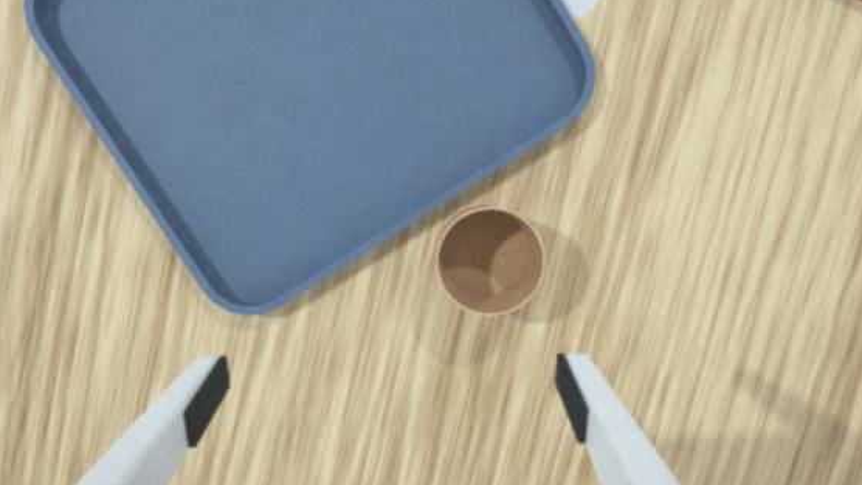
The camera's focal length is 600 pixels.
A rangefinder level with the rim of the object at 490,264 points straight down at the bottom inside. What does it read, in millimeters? Around 48 mm.
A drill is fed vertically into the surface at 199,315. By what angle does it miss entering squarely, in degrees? Around 0°.
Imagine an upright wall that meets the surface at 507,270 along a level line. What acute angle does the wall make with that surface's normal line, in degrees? Around 0°.
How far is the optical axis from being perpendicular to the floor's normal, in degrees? Around 84°.
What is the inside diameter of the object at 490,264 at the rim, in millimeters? Around 56 mm.
